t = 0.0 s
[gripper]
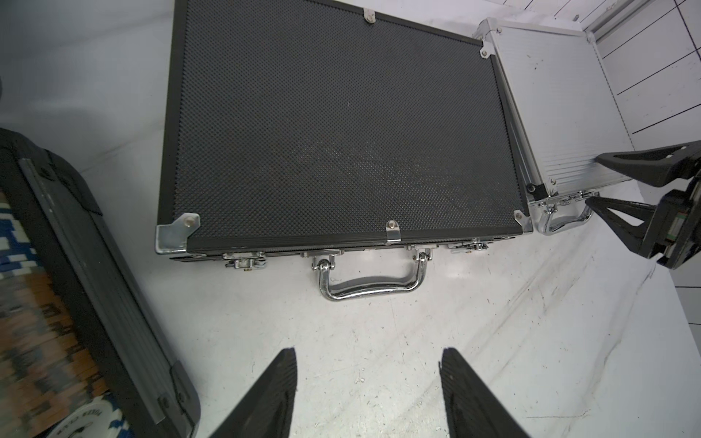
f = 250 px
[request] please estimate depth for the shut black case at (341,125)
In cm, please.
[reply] Around 19 centimetres
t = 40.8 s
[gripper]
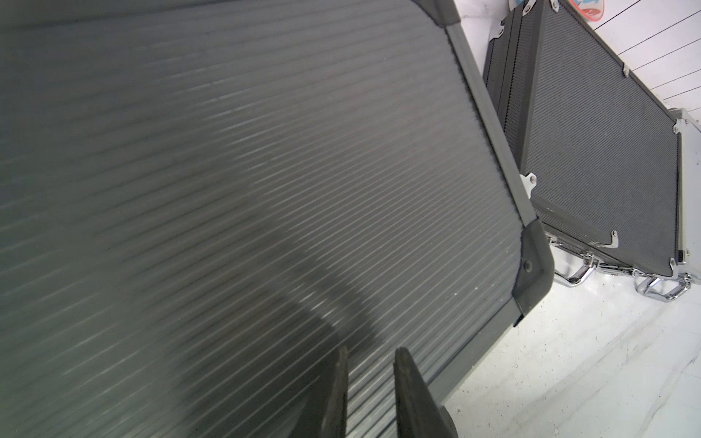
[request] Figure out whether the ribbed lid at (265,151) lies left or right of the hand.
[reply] Left
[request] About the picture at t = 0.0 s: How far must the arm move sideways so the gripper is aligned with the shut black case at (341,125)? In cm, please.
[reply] Left by 1 centimetre
